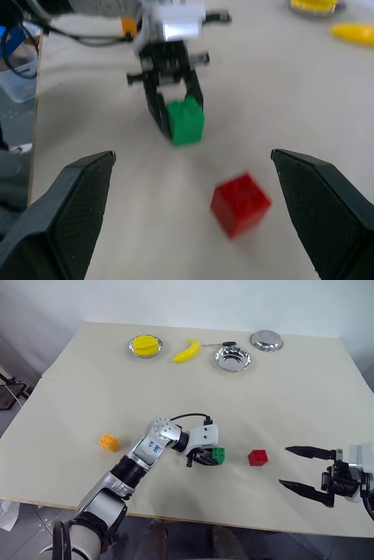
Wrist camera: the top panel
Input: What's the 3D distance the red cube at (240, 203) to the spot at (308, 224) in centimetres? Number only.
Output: 9.3
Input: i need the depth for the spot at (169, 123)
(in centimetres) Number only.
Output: 24.4
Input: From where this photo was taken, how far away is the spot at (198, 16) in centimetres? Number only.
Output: 19.5
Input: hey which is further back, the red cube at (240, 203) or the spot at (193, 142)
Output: spot at (193, 142)
